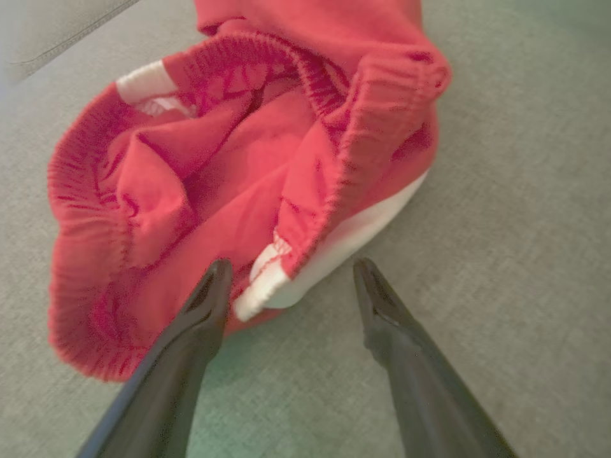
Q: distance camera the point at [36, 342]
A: 4.5 inches
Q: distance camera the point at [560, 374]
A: 3.9 inches
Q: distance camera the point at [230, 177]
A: 5.1 inches
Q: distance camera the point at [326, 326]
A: 4.3 inches
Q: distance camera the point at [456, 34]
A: 7.0 inches
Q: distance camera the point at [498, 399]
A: 3.8 inches
